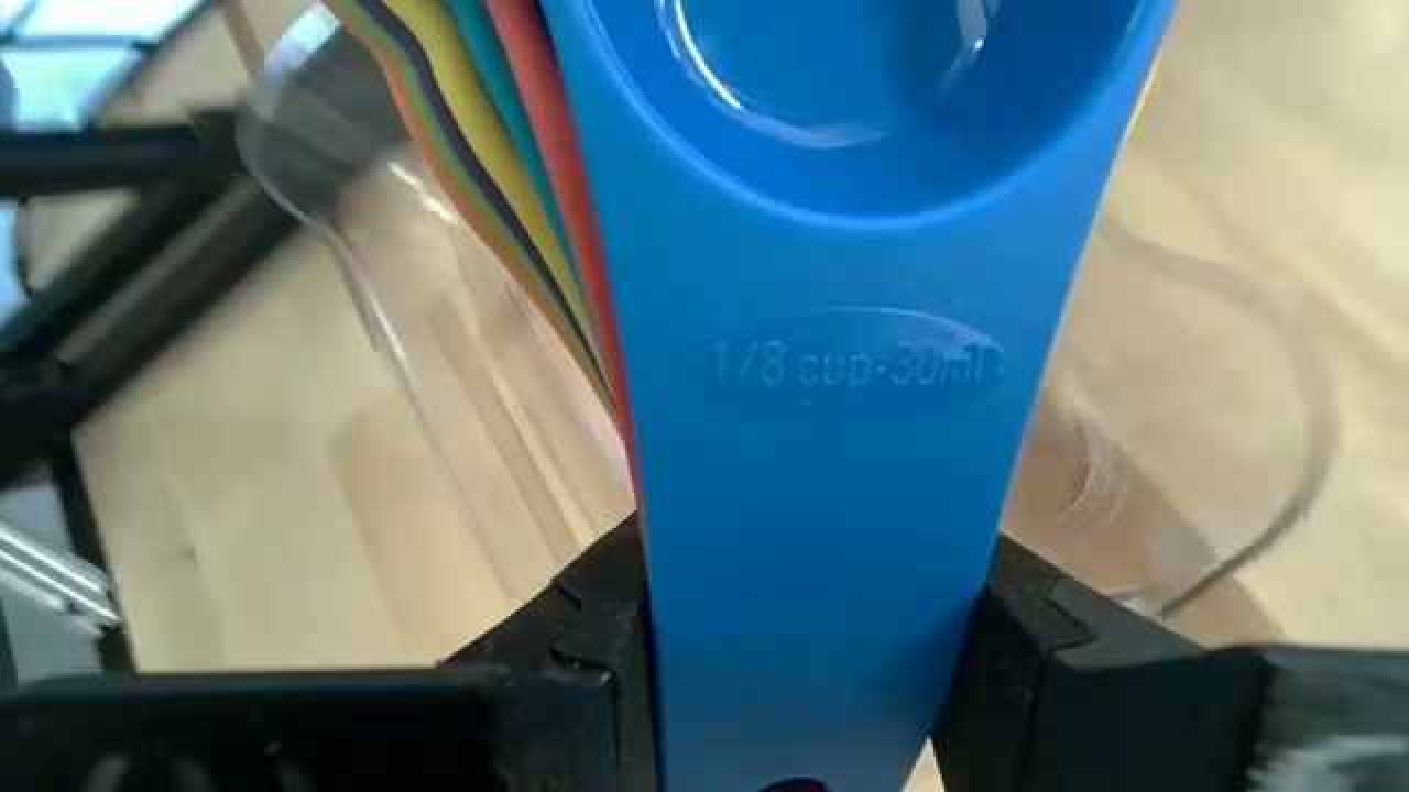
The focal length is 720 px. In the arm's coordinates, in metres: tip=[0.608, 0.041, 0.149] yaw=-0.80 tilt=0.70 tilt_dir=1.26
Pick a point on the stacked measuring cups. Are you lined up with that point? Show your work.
Stacked measuring cups: pixel (848, 328)
Where the gripper would land if lowered vertically: (787, 519)
Error right in the picture ≈ 0.020 m
Error up in the picture ≈ 0.013 m
Picture right, in the arm's axes = (cos(yaw), sin(yaw)) = (cos(-0.80), sin(-0.80)) = (0.697, -0.717)
Picture up, in the arm's axes = (-sin(yaw), cos(yaw)) = (0.717, 0.697)
Move = error right * picture right + error up * picture up = 0.020 * (0.697, -0.717) + 0.013 * (0.717, 0.697) = (0.023, -0.005) m
Goal = tip + move = (0.608, 0.041) + (0.023, -0.005) = (0.631, 0.036) m
Length of the move = sqrt(0.023^2 + (-0.005)^2) = 0.024 m
Lined up (within 0.02 m)? 0.024 >= 0.02, so no
